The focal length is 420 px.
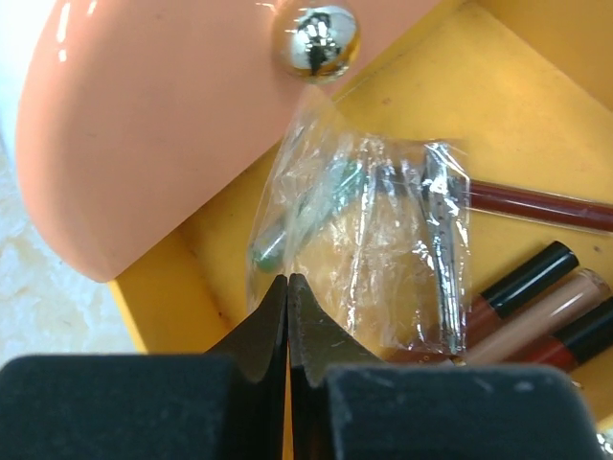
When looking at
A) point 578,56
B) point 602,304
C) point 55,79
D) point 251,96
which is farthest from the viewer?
point 578,56

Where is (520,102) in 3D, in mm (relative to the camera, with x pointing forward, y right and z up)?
(200, 102, 61)

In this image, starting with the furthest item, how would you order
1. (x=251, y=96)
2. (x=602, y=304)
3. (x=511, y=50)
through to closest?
(x=511, y=50) → (x=602, y=304) → (x=251, y=96)

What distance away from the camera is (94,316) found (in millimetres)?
357

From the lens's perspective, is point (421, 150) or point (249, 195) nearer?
point (421, 150)

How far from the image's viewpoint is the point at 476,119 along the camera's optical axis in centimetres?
20.4

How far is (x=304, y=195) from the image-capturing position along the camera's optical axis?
0.631ft

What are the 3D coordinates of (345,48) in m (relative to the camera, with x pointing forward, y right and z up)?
(0.107, 0.010, 0.047)

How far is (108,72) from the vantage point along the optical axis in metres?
0.098

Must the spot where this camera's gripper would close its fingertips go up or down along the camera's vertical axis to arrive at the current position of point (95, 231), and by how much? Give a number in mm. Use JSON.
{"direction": "up", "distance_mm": 19}

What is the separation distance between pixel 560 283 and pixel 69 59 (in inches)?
7.42

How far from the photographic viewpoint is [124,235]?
13.6 centimetres

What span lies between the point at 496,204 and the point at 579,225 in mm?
33

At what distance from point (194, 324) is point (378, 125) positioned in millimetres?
134

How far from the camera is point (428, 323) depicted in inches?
7.03

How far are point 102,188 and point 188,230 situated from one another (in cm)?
10.7

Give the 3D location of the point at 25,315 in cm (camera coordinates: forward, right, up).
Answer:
(38.0, -26.8, -8.2)

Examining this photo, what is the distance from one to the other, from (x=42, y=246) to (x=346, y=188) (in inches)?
13.54

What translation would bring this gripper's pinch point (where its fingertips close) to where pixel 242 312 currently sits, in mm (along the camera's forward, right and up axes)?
(61, -26, -23)

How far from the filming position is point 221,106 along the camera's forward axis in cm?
12.1

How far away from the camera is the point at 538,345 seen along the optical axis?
16.6cm

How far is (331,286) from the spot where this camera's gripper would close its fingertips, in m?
0.042

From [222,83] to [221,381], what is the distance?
9.8 centimetres

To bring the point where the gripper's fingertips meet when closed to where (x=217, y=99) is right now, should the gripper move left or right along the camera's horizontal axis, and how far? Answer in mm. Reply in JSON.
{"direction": "left", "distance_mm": 19}

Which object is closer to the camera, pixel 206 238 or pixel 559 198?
pixel 559 198

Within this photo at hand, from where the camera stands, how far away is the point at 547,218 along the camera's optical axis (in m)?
0.179

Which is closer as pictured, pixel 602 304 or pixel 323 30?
pixel 323 30
